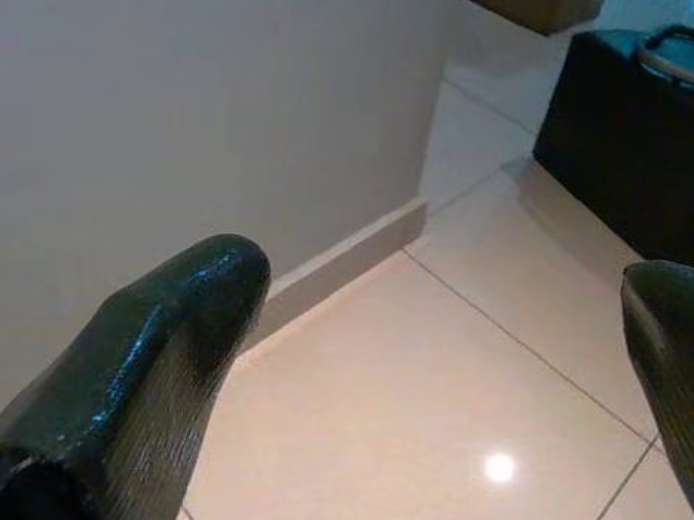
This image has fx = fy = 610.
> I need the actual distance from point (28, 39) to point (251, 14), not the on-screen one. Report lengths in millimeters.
205 millimeters
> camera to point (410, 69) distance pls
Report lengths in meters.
0.825 meters
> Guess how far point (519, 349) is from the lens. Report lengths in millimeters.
926 millimeters
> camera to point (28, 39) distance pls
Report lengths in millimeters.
466 millimeters
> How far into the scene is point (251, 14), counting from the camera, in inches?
22.9 inches
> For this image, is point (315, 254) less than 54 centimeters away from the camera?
no
